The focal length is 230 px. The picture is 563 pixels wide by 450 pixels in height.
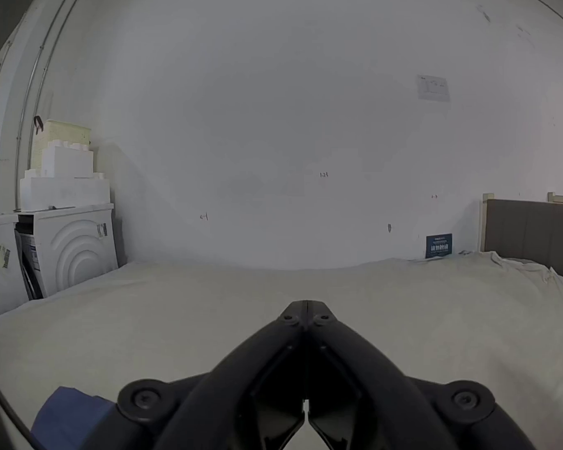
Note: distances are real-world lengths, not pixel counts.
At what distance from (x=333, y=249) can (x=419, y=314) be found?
24.98 inches

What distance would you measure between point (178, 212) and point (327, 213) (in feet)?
2.719

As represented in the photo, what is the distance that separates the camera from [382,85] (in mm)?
1025

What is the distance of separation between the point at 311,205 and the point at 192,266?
704mm

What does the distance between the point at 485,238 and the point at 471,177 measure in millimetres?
374

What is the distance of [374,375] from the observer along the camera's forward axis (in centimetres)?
5.8

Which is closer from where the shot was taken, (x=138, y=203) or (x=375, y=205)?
(x=375, y=205)

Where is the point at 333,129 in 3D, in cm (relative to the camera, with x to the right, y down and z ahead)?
(26.2, -48.4, 109.7)

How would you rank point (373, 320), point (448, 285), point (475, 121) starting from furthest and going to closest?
1. point (475, 121)
2. point (448, 285)
3. point (373, 320)

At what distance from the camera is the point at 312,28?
1010 mm

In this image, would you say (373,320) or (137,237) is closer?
(373,320)

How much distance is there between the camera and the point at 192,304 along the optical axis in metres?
0.752

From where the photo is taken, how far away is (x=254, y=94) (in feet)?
3.649

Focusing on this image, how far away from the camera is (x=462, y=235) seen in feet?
3.577

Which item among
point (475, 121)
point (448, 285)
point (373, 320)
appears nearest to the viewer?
point (373, 320)

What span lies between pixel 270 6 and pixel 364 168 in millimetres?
1179

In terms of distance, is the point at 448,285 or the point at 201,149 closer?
the point at 448,285

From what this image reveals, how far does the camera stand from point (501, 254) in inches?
31.96

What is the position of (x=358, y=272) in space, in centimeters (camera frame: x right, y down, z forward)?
(35.1, 22.3, 102.7)

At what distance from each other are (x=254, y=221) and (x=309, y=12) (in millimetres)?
1290

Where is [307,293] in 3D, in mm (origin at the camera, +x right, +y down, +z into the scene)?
(91, 256, 839)

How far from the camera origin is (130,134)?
1.233 meters

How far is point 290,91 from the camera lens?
1089mm
